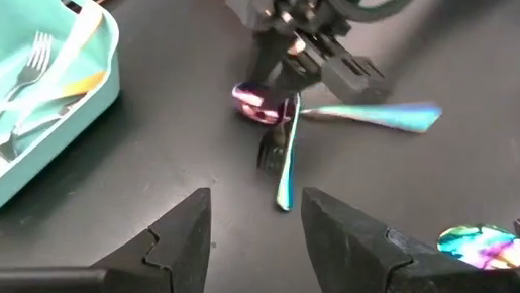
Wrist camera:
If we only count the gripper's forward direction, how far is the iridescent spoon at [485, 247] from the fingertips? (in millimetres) About 141 millimetres
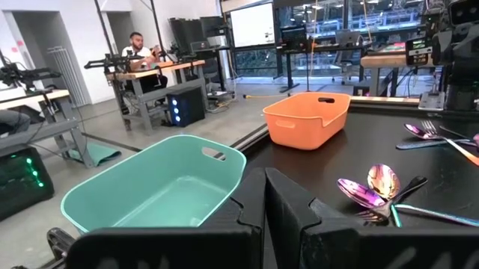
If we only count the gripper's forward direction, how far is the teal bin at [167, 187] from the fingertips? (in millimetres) About 249 millimetres
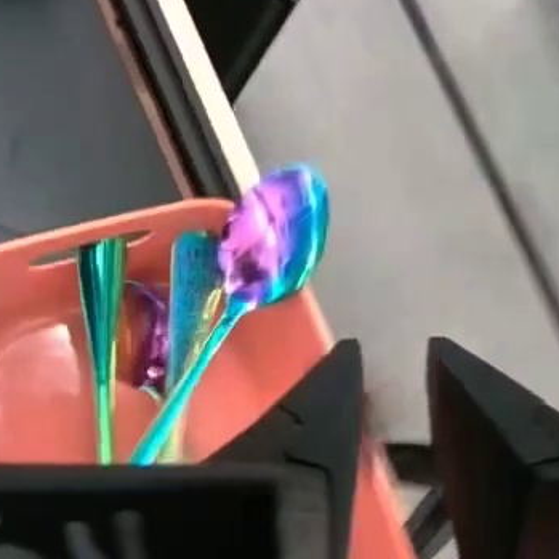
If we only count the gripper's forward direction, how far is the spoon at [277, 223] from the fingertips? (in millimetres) About 100 millimetres
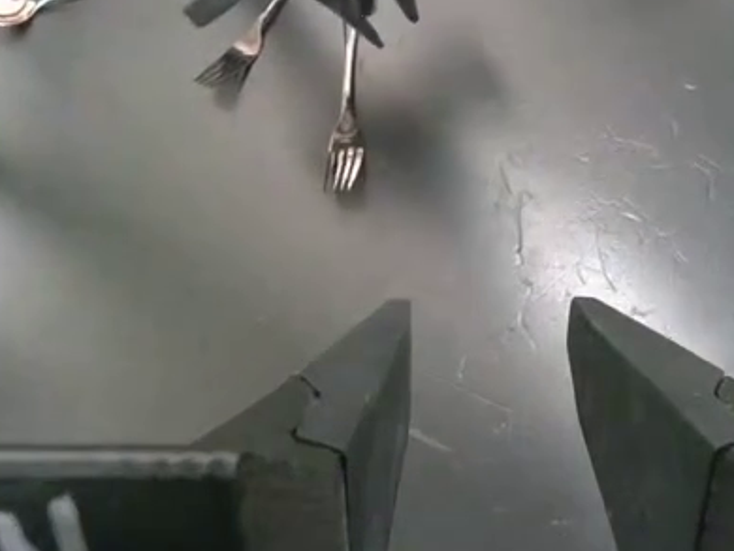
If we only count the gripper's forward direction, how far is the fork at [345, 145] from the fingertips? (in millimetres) About 303 millimetres
